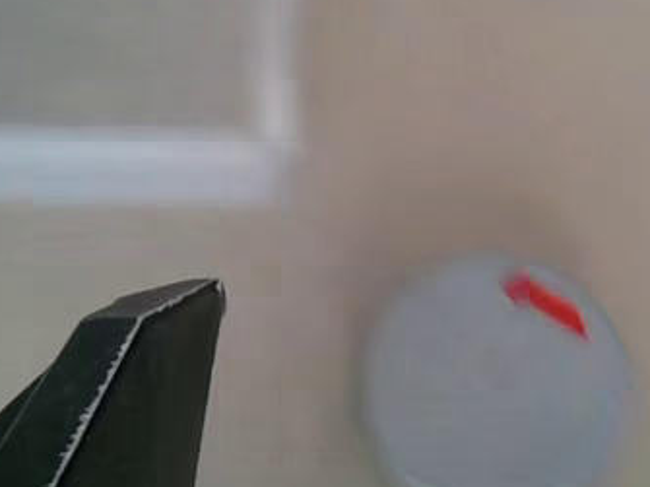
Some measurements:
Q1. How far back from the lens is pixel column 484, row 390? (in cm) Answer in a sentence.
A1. In this image, the depth of pixel column 484, row 390 is roughly 14.4 cm.

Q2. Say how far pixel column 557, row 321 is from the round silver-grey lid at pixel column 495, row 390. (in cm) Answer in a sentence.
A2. Going straight from pixel column 557, row 321 to the round silver-grey lid at pixel column 495, row 390 covers 2.0 cm.

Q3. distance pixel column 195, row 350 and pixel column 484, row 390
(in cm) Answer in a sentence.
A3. distance from pixel column 195, row 350 to pixel column 484, row 390 is roughly 7.1 cm

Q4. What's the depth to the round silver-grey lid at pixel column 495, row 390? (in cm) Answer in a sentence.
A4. In camera coordinates, the round silver-grey lid at pixel column 495, row 390 has a depth of 14.4 cm.

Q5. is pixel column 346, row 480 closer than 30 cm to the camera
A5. Yes

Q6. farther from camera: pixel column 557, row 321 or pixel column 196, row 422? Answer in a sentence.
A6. Of pixel column 557, row 321 and pixel column 196, row 422, the camera is farther from pixel column 557, row 321.

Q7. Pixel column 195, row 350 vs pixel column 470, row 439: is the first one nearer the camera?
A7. Yes

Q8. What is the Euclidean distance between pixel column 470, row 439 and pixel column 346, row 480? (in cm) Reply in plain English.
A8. Straight-line distance, pixel column 470, row 439 to pixel column 346, row 480: 2.4 cm.

